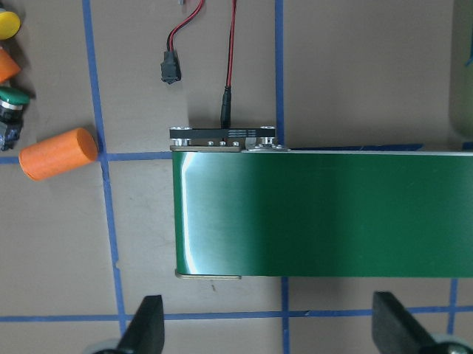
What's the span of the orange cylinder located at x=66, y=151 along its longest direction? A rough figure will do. 9 centimetres
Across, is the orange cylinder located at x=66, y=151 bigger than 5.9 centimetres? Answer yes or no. no
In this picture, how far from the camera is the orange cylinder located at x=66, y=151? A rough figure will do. 42 centimetres
